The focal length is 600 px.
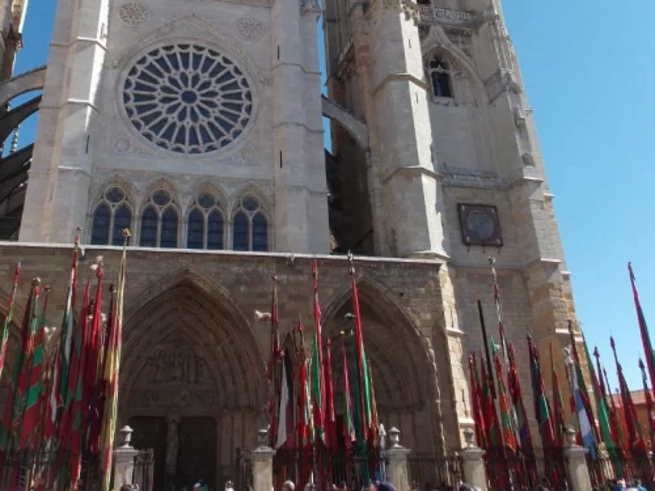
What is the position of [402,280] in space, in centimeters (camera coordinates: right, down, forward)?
(159, 75, 1286)

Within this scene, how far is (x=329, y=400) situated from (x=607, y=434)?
5.52 metres

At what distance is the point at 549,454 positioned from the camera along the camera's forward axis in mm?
10442

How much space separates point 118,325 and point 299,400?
3.03 meters

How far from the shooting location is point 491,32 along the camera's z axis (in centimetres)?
1831

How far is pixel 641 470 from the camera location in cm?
1109

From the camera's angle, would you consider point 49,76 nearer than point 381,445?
No

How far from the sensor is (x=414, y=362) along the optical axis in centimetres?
1254

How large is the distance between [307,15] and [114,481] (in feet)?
46.1

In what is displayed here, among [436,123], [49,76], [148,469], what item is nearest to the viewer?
[148,469]

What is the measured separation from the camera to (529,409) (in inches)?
565

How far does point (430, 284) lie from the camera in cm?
1301

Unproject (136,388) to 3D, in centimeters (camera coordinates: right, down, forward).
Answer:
(-377, 283, 1152)

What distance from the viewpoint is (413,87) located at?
1622cm

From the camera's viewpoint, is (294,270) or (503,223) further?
(503,223)

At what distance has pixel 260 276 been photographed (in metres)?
11.8

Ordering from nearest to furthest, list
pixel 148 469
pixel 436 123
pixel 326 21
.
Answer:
1. pixel 148 469
2. pixel 436 123
3. pixel 326 21

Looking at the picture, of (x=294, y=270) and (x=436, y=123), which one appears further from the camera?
(x=436, y=123)

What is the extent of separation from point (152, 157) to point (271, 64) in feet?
14.7

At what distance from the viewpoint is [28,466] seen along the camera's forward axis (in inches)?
288

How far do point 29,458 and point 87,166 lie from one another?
725 centimetres

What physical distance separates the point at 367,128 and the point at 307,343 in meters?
7.26

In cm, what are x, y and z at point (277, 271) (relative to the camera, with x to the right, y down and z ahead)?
(-103, 53, 1201)
